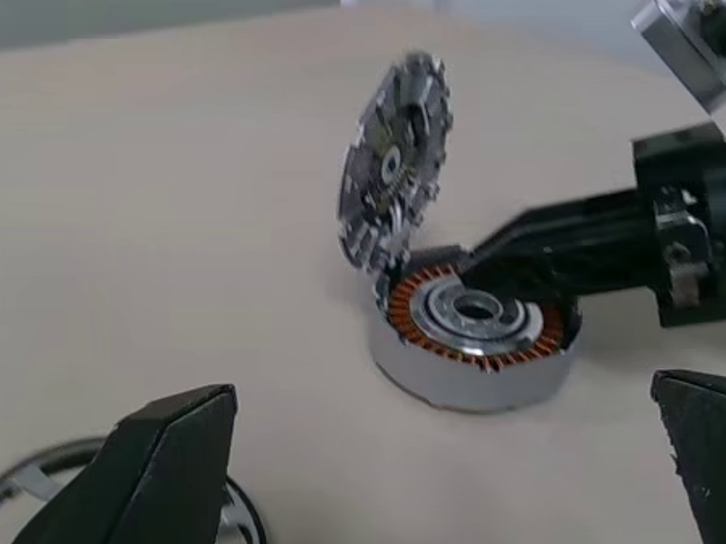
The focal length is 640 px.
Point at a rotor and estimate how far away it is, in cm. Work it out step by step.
Location: (397, 162)
Edge pixels: (355, 267), (436, 60)
Size in the image = √((436 − 355)² + (267 − 60)²) = 222 px
Physical size ≈ 8.4 cm
Distance from the camera = focal length × physical size / size in the image = 640 × 8.4 / 222 = 24.2 cm
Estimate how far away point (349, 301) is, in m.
0.28
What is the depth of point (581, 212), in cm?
22.6
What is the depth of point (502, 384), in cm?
23.4
